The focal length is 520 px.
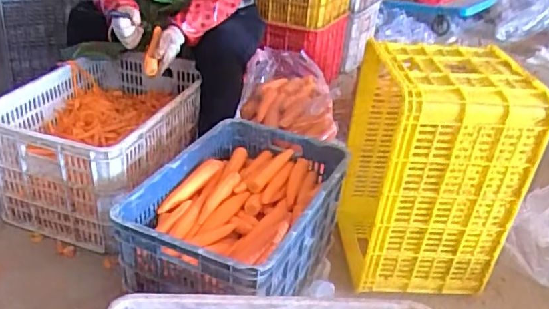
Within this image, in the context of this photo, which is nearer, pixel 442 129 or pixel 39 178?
pixel 442 129

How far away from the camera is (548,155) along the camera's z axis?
1.87m

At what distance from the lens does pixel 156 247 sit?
3.274ft

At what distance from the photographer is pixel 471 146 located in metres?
1.08

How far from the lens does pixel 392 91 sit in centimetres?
136.7

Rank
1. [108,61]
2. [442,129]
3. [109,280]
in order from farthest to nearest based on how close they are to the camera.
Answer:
[108,61] > [109,280] > [442,129]

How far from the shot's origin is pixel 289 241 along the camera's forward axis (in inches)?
39.82

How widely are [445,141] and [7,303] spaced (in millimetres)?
1020

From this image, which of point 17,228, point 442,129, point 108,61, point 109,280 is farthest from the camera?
point 108,61

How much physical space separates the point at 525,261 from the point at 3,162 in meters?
1.39

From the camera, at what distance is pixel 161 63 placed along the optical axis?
59.95 inches

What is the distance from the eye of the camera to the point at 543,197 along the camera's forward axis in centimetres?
160.9

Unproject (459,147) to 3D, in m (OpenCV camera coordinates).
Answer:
(0.363, -0.012, 1.075)

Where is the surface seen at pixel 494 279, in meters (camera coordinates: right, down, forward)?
(0.567, 0.326, 1.397)

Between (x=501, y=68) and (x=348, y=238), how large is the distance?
573 mm

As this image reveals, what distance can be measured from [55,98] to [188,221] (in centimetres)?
64.0

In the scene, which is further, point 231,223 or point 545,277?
point 545,277

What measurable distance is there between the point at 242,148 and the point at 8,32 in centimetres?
119.1

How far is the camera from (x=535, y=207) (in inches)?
62.14

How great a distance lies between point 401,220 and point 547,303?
1.577ft

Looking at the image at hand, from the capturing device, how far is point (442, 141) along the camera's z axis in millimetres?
1067

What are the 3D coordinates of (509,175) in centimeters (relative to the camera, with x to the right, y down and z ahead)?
(48.6, 4.6, 113.9)
